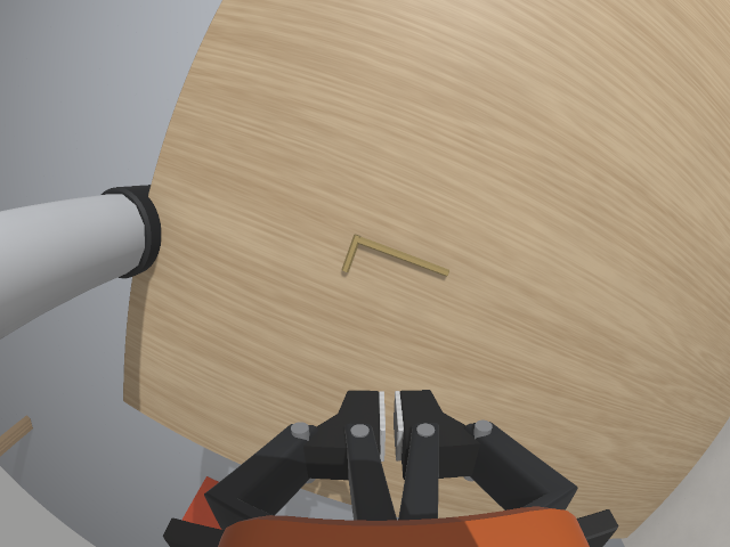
Q1. Work out how far the hex key seen at (389, 252) is from the camera's viewpoint. A rough figure will do.
A1. The camera is separated from the hex key seen at (389, 252) by 0.28 meters.

Q2. Estimate the distance from the camera to the spot at pixel (440, 189). A rough figure will do.
A2. In camera coordinates, the spot at pixel (440, 189) has a depth of 0.27 meters.

Q3. Please compare the spot at pixel (164, 217) and the spot at pixel (26, 368) and say which is nearer to the camera.
A3. In the comparison between the spot at pixel (164, 217) and the spot at pixel (26, 368), the closer to the camera is the spot at pixel (164, 217).

